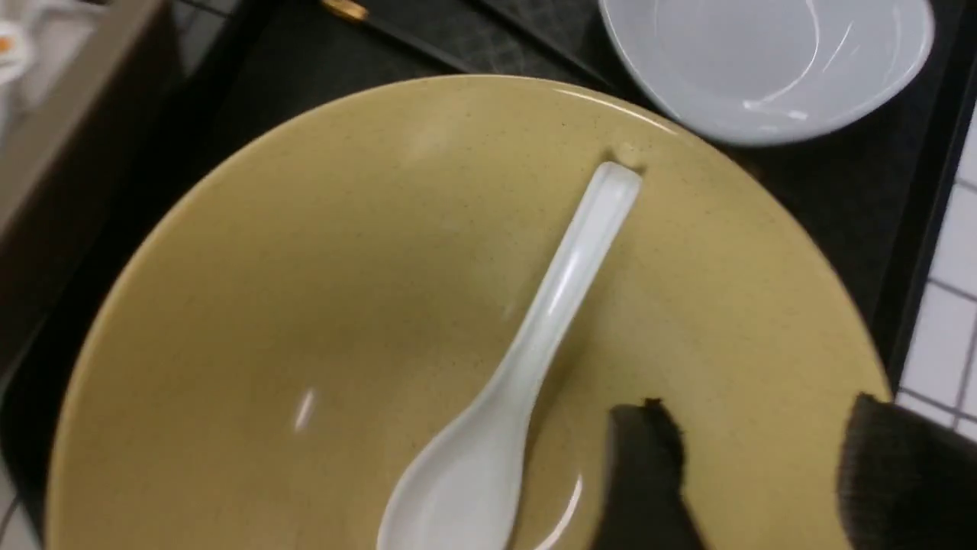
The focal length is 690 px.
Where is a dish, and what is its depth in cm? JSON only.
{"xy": [765, 71], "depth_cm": 31.2}
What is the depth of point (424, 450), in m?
0.264
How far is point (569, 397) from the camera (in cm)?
27.3
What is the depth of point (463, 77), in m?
0.227
